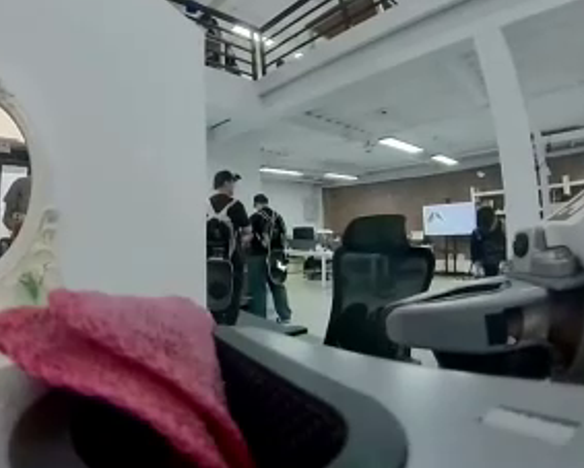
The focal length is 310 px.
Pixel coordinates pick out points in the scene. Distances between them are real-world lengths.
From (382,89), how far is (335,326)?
300.3cm

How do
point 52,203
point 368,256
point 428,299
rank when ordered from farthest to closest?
point 368,256 → point 52,203 → point 428,299

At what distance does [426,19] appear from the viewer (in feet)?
7.547

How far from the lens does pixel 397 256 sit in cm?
154.1

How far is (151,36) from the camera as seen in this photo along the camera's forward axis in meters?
1.096

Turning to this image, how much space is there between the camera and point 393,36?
2562mm

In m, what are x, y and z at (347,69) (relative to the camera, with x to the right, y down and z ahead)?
(0.656, -1.680, 3.031)

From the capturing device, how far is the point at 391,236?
1.586 meters

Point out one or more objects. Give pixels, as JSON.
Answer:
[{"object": "cloth", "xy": [135, 376]}]

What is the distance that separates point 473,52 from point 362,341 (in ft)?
8.307

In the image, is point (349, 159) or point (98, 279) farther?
point (349, 159)

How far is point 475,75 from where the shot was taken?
3.223m

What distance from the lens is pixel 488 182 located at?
6.082 m

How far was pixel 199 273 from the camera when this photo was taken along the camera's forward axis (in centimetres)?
132.1

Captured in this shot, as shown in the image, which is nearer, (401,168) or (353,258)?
(353,258)

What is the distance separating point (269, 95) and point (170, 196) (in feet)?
10.641

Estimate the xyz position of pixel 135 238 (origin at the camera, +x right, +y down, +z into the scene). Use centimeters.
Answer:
(-58.9, 3.2, 108.8)

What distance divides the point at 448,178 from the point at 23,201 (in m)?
7.354
